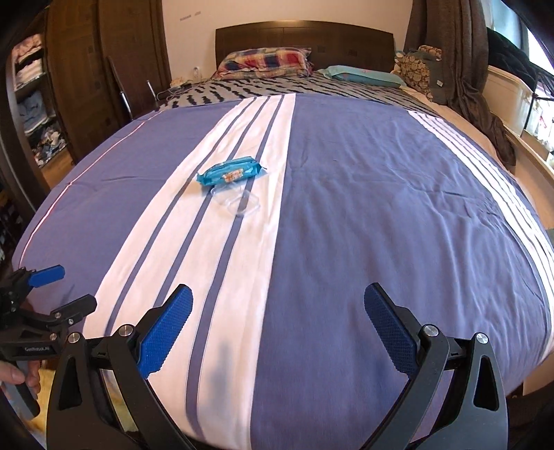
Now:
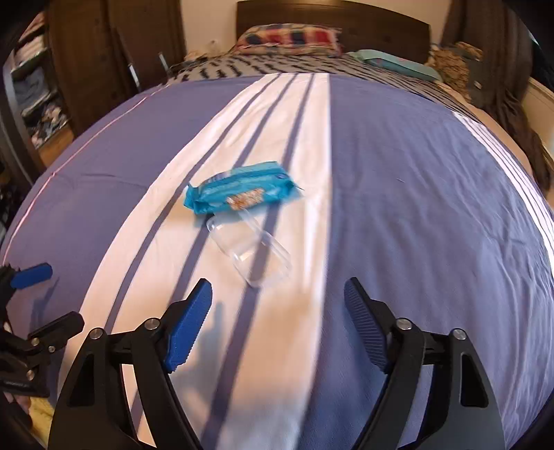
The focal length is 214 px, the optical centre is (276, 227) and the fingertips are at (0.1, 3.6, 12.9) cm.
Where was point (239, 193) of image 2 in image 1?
[229, 172]
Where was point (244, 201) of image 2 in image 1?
[232, 176]
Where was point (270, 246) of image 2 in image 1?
[248, 198]
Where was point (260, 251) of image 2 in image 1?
[242, 200]
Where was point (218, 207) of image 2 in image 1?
[217, 181]
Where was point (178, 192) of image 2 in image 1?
[189, 179]
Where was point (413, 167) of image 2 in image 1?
[349, 151]
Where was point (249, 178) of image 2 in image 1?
[235, 164]
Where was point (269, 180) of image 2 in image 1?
[246, 164]
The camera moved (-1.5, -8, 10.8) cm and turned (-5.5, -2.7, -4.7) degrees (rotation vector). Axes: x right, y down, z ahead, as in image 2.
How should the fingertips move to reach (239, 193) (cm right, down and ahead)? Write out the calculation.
In image 1: (229, 172)
Lens distortion: too large to triangulate
Depth by eye ≈ 16.4 cm
Right of the camera = (x - centre x) * depth / focal length = (239 - 276) * 16.4 / 214 = -2.8 cm
Down from the camera = (y - centre y) * depth / focal length = (193 - 227) * 16.4 / 214 = -2.6 cm
Offset = (right, down, depth) - fingertips = (-2.8, -2.6, 16.4) - (0.1, 3.6, 12.9) = (-2.9, -6.2, 3.5) cm
Between the fingers? no
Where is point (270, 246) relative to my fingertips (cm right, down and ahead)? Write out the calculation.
In image 1: (248, 198)
Lens distortion: small
With the camera's turn undone = (248, 198) rotated by (5.5, 2.7, 4.7) degrees = (261, 175)
Disparity in y = 175 - 246 = -71 px
Pixels from centre = 175 - 227 = -52 px
Depth = (focal length * move down - pixels from centre * move ahead) / disparity = (214 * (-8) - (-52) * 10.8) / (-71) = (-1712 - (-561.6)) / (-71) = -1150.4 / (-71) = 16.2 cm
Right of the camera = (x - centre x) * depth / focal length = (270 - 276) * 16.2 / 214 = -0.5 cm
Down from the camera = (y - centre y) * depth / focal length = (246 - 227) * 16.2 / 214 = 1.4 cm
Offset = (right, down, depth) - fingertips = (-0.5, 1.4, 16.2) - (0.1, 3.6, 12.9) = (-0.6, -2.2, 3.3) cm
Between the fingers? no
